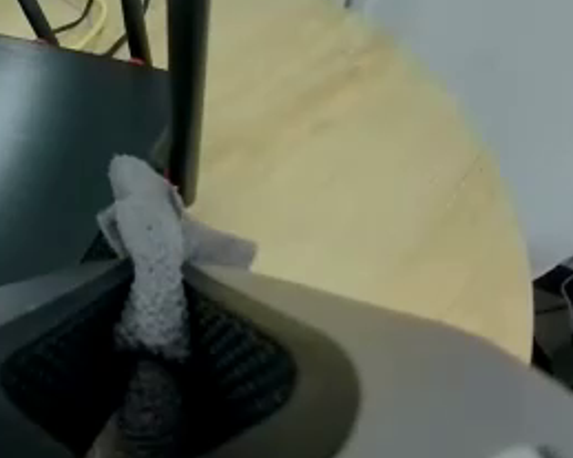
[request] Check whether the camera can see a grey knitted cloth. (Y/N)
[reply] Y.
